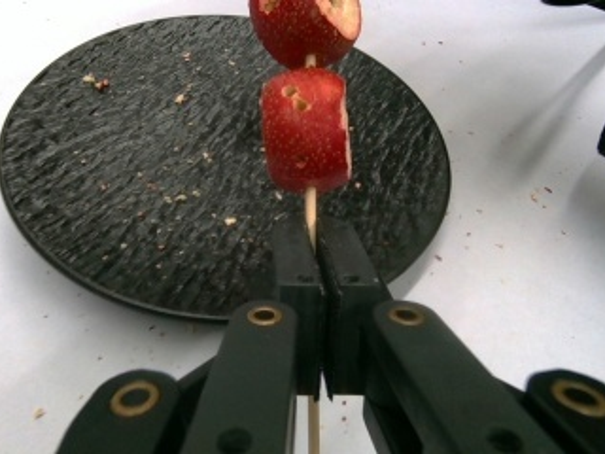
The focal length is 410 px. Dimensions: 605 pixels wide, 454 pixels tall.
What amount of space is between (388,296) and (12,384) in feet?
0.43

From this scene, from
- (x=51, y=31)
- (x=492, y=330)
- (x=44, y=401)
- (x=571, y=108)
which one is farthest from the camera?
(x=571, y=108)

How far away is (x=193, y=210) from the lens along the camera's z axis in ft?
0.57

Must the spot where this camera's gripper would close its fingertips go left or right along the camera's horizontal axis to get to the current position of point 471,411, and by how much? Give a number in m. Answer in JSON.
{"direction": "right", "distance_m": 0.020}

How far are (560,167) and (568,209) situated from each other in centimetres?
3.4

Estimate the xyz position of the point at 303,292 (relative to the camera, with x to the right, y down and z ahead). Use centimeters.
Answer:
(0.0, 1.2, 7.9)

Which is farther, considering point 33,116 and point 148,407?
point 33,116

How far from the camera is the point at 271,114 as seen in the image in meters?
0.09

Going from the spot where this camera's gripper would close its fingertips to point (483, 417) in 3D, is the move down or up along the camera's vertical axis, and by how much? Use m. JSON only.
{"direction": "down", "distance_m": 0.016}

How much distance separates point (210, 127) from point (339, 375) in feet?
0.54

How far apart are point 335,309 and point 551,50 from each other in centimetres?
36.5

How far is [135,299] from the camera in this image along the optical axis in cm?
13.3

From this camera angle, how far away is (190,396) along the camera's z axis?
6.2cm

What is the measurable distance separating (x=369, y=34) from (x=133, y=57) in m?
0.18

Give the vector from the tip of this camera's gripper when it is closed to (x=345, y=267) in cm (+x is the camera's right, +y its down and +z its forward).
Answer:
(0.8, 0.2, -2.9)

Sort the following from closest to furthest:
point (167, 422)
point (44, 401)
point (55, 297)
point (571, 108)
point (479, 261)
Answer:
point (167, 422), point (44, 401), point (55, 297), point (479, 261), point (571, 108)

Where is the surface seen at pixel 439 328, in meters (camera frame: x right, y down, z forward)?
(0.022, 0.017, 0.070)

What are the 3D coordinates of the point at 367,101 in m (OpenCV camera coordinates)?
(0.036, -0.071, 0.236)

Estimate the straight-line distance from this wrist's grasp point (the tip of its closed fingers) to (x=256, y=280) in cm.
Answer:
4.5

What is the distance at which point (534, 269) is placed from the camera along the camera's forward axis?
0.20 m

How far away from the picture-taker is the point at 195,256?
0.16 meters

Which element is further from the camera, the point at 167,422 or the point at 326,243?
the point at 326,243

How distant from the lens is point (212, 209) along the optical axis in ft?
0.58

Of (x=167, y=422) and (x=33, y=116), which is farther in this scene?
(x=33, y=116)

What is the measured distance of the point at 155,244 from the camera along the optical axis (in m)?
0.16

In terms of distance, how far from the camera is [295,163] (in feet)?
0.31

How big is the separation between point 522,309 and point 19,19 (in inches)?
13.58
